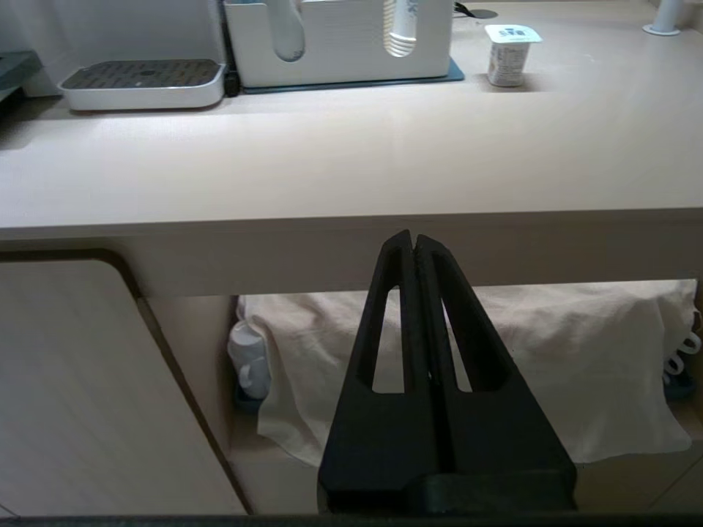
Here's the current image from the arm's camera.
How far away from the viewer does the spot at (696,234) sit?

17.2 inches

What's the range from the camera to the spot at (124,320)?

19.8 inches

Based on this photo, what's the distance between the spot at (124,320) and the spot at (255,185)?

7.9 inches

